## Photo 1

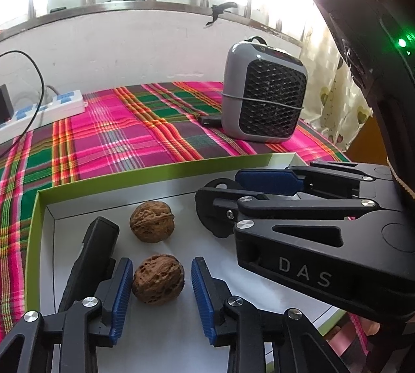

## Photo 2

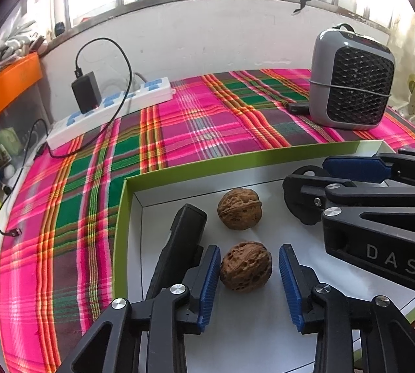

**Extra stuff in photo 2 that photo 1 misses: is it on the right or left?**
Left

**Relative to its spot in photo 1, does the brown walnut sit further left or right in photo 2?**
Right

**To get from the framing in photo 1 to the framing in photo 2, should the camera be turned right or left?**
Left

